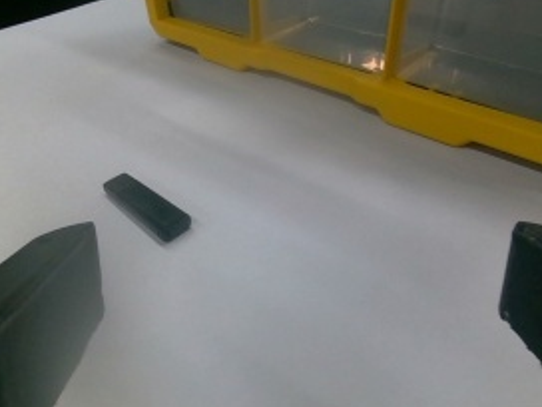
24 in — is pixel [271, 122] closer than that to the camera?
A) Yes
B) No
A
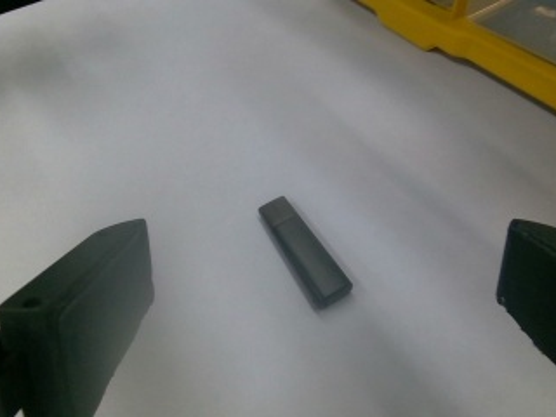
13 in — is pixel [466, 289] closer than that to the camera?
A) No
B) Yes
B
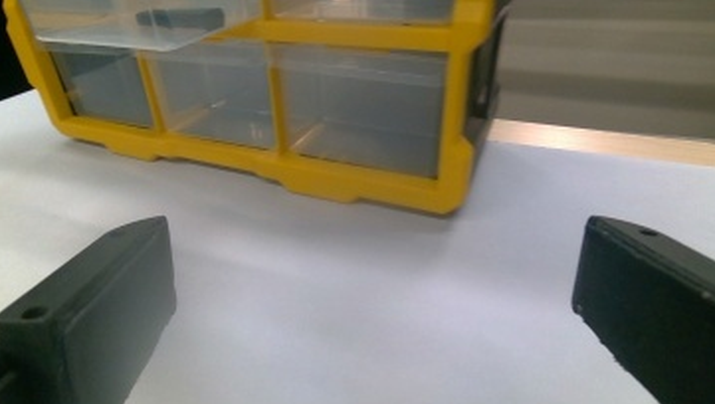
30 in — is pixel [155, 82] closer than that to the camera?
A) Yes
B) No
A
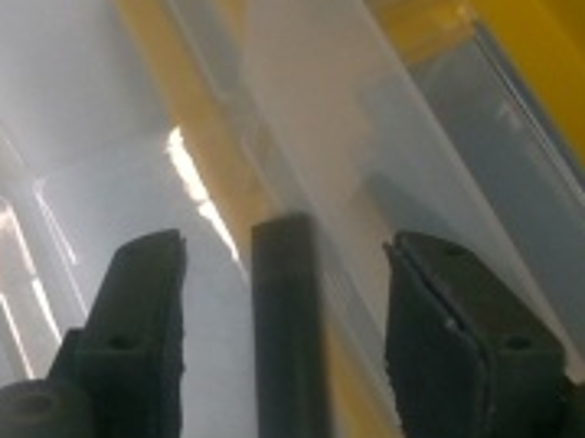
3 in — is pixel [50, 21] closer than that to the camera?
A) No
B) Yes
A
